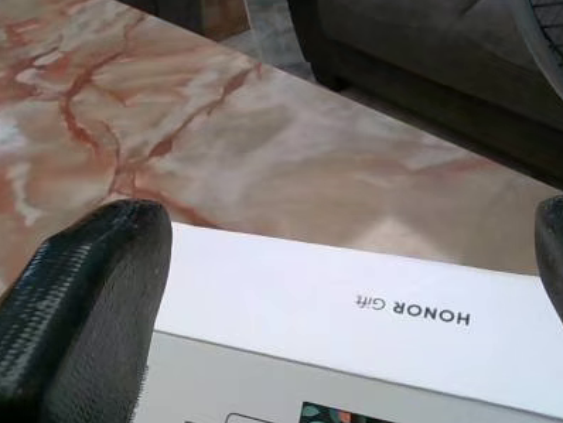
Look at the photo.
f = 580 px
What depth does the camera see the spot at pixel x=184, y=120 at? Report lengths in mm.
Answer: Looking through the camera, the spot at pixel x=184, y=120 is about 408 millimetres away.
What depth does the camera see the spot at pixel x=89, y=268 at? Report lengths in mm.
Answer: Looking through the camera, the spot at pixel x=89, y=268 is about 74 millimetres away.
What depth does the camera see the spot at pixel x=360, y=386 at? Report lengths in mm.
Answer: Looking through the camera, the spot at pixel x=360, y=386 is about 191 millimetres away.
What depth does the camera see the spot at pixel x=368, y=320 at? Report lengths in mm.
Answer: Looking through the camera, the spot at pixel x=368, y=320 is about 217 millimetres away.
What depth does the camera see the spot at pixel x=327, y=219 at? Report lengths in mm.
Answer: Looking through the camera, the spot at pixel x=327, y=219 is about 302 millimetres away.
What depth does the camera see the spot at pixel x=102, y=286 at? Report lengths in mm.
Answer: Looking through the camera, the spot at pixel x=102, y=286 is about 73 millimetres away.
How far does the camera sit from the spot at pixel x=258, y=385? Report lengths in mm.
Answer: The camera is separated from the spot at pixel x=258, y=385 by 197 millimetres.
